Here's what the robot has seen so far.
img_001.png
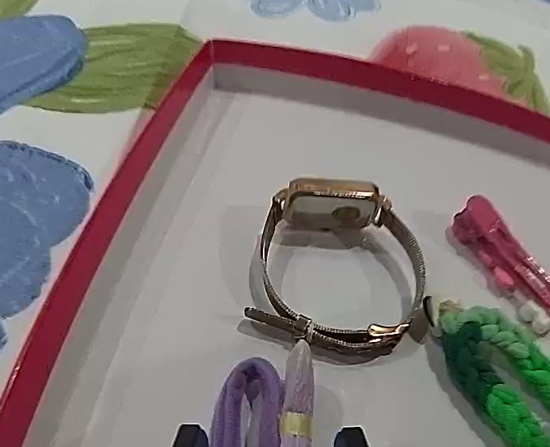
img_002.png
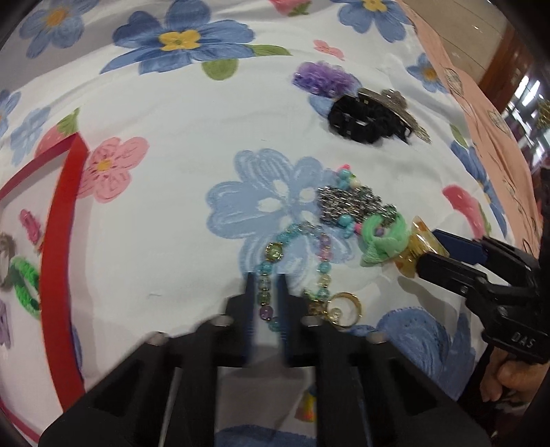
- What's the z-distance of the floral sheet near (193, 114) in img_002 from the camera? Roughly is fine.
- Around 18 centimeters.
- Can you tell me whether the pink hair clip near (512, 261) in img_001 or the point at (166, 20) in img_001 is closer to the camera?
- The pink hair clip near (512, 261) in img_001.
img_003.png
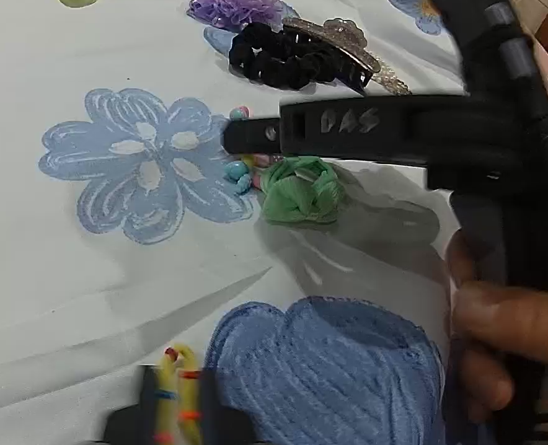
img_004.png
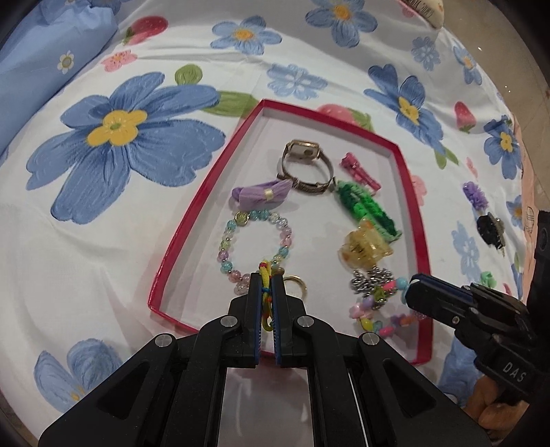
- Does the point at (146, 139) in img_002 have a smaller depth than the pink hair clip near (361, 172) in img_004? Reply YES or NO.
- YES.
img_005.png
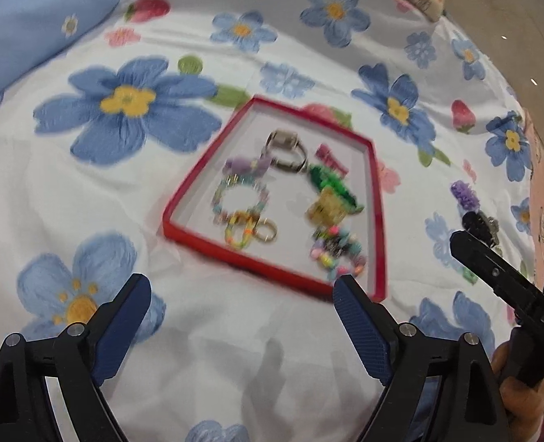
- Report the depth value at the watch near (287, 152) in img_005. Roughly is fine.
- Around 34 centimeters.
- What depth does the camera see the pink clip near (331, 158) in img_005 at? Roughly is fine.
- Around 35 centimeters.
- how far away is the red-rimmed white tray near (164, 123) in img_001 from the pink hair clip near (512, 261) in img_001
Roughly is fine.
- Around 15 centimeters.
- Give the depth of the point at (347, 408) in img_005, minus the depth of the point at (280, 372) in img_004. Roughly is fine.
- 3 centimeters.
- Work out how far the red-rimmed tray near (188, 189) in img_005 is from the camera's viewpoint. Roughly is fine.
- Around 24 centimeters.
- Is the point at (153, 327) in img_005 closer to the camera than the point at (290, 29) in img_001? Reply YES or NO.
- YES.
